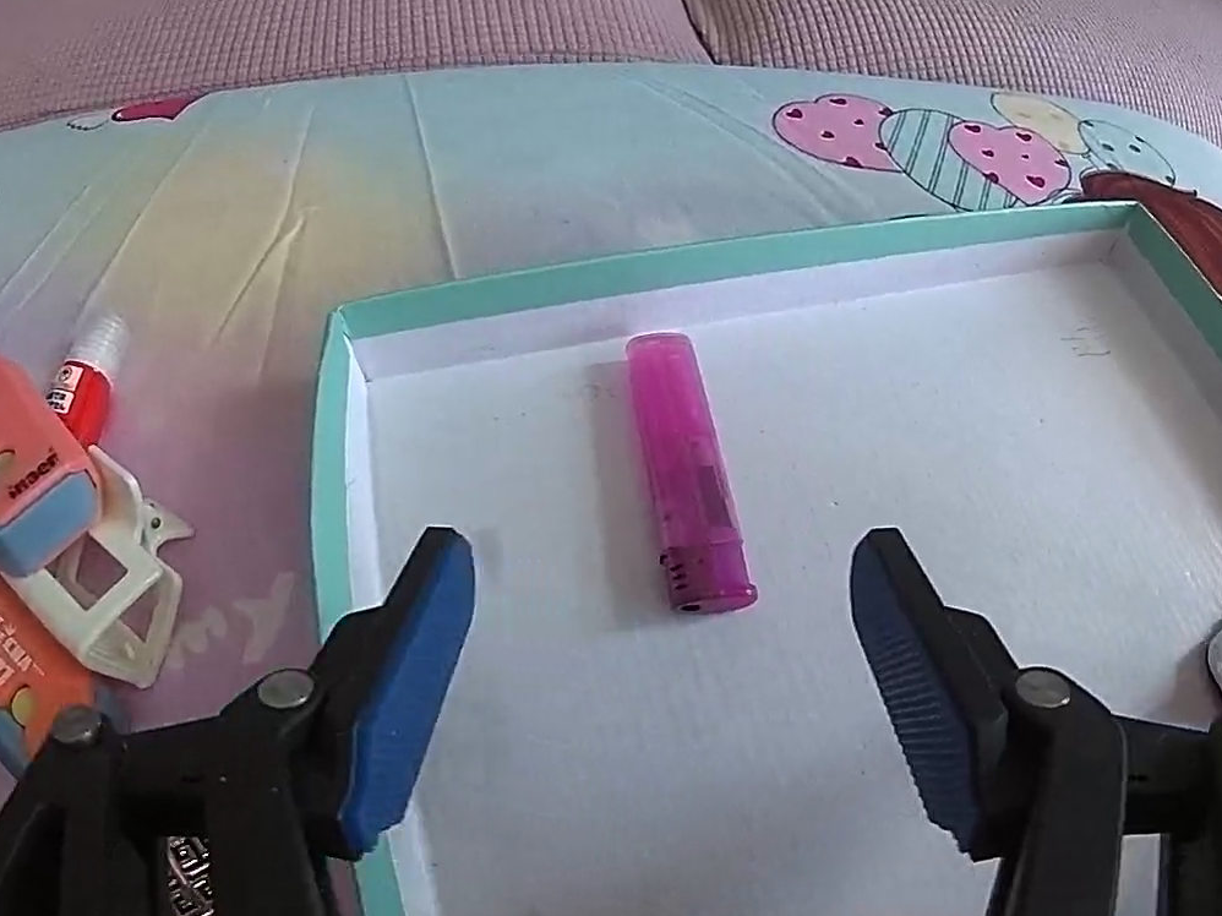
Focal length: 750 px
> If this photo were printed on clear film and viewed from the front, would the white clip be on the left or right of the pink lighter?
A: left
B: right
A
> Suppose a haze effect is added that grows stronger toward the top of the picture; which of the white clip or the red bottle @ x=85, y=379 looks hazier?
A: the white clip
B: the red bottle
B
> To tow the white clip further from the centre of the photo, which side of it should the rope be tied to, left or right?
A: left
B: right
A
> Using only one horizontal arrow key, which one, right or left, walks a crosshair from the red bottle @ x=85, y=379 onto the pink lighter?
A: right
B: left
A
